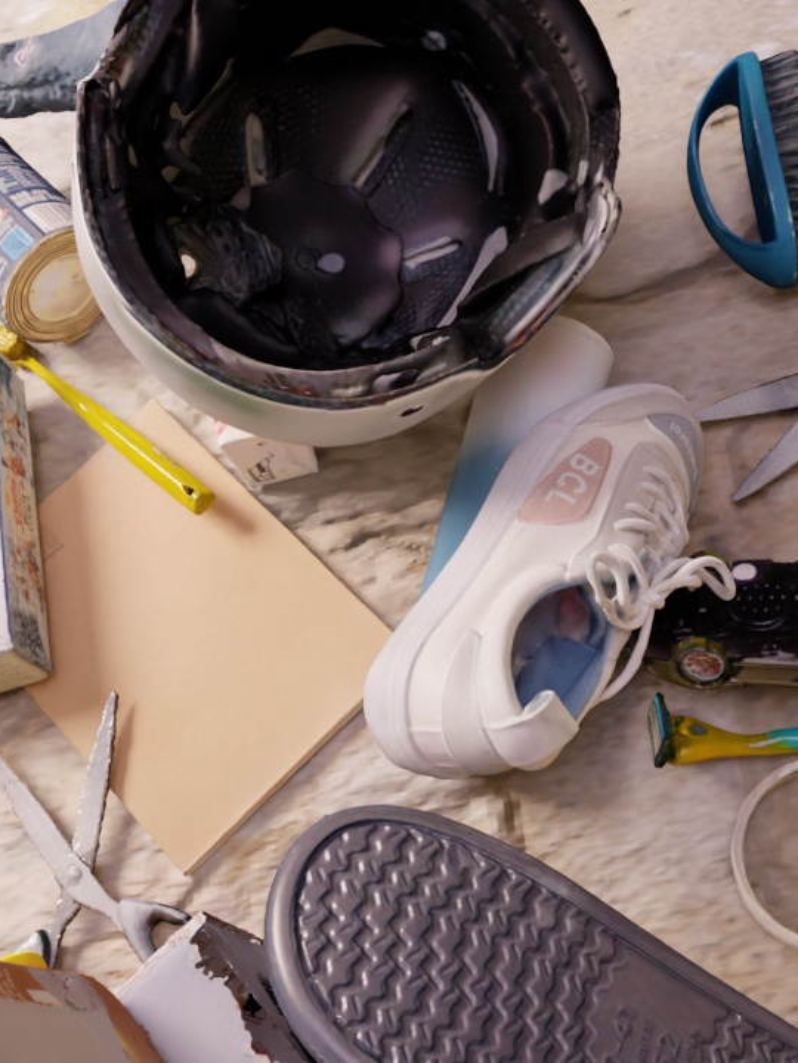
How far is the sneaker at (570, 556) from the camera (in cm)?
57.4
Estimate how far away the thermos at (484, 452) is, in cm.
64.5
